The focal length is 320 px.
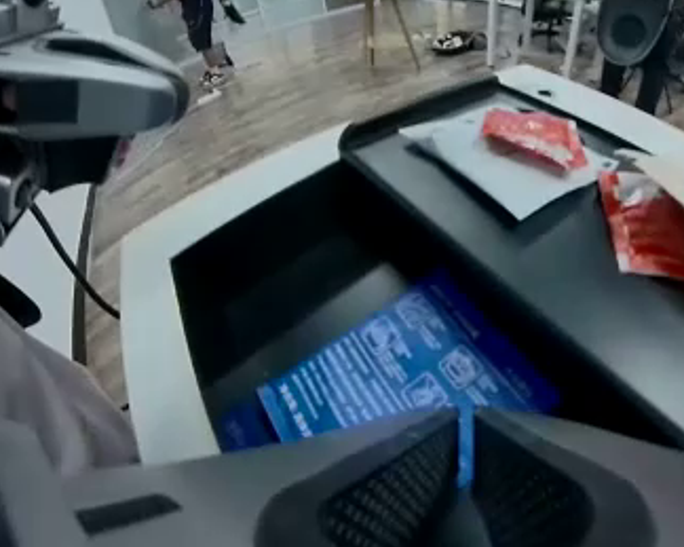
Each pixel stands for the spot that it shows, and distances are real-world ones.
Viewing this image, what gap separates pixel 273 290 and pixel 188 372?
78 millimetres

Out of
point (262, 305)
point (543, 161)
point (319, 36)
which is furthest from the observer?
point (319, 36)

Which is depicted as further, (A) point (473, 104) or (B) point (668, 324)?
(A) point (473, 104)

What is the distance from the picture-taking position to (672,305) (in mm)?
76

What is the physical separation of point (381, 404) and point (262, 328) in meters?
0.092

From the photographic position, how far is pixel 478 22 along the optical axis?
2807mm

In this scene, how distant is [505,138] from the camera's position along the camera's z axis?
141mm

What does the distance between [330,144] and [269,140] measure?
188.7 centimetres

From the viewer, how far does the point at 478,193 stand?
13.8 cm

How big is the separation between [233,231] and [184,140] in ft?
8.748

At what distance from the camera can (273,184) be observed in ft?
1.042

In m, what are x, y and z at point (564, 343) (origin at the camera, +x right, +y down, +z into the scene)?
(0.072, 0.026, 0.088)

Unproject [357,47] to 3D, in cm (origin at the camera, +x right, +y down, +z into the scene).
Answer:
(0.6, -231.0, 294.6)

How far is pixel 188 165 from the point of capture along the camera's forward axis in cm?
211.0

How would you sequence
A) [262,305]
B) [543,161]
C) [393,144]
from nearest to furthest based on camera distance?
[543,161]
[393,144]
[262,305]

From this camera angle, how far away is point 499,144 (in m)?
0.143

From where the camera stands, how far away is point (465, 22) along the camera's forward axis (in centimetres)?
286.4

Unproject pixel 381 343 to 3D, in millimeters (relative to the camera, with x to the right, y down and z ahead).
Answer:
(19, 36, 163)

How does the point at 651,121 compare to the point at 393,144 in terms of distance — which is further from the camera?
the point at 651,121

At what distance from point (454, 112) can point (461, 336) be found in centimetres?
14.9

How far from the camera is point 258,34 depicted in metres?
4.234
